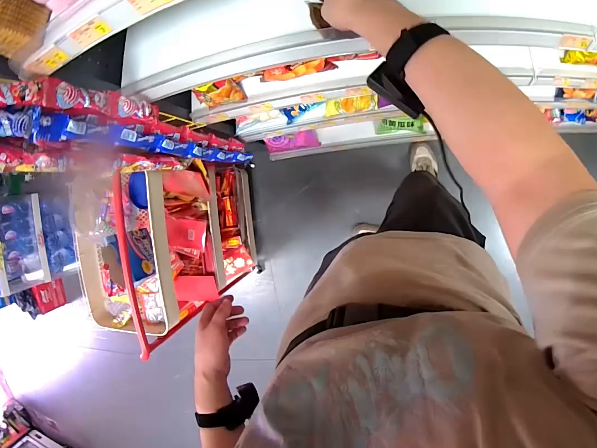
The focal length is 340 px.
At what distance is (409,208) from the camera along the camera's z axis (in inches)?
23.67

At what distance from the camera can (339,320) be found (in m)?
0.341

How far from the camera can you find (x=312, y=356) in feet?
1.011

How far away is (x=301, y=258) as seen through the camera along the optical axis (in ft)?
4.770

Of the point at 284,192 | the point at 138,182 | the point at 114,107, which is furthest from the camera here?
the point at 284,192

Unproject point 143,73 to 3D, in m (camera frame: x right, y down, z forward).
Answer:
(-0.265, -0.235, 0.475)

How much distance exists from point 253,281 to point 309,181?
1.645 feet

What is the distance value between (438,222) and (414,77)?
1.041ft

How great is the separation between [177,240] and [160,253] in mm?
234

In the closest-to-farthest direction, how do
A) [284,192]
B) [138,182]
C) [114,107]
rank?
[114,107] < [138,182] < [284,192]

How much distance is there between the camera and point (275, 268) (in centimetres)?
146.6

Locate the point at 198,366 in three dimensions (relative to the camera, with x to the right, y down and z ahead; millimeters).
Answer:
(-155, 203, 454)

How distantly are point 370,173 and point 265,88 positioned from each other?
0.766 meters

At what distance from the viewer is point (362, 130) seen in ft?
3.874

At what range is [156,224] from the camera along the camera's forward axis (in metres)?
0.734

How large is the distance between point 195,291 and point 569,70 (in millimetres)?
1140

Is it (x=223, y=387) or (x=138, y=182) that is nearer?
(x=223, y=387)

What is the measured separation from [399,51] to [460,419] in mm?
286

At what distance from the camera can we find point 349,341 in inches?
11.68

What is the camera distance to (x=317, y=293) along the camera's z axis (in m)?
0.424

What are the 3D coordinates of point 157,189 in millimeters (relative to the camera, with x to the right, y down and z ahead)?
(-330, -77, 738)
